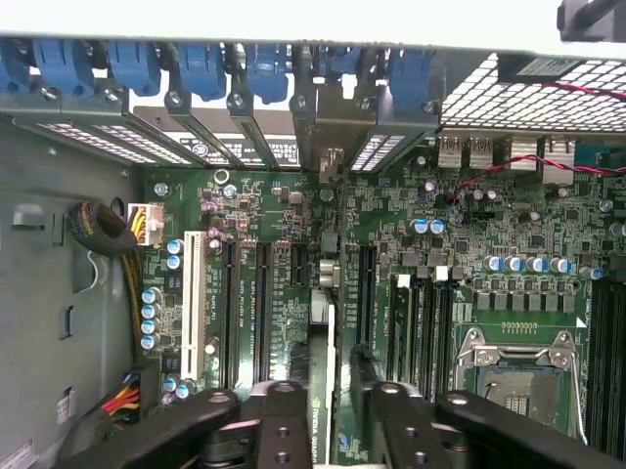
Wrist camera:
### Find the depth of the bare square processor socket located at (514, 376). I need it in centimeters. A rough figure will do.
23

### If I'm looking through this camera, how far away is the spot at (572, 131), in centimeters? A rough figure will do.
20

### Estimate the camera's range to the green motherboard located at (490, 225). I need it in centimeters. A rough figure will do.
23

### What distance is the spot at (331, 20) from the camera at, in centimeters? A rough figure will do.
8

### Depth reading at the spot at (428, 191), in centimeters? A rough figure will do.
23

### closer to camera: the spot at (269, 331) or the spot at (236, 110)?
spot at (236, 110)

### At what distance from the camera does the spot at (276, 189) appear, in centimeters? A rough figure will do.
23

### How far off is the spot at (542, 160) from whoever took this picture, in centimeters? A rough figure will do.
20

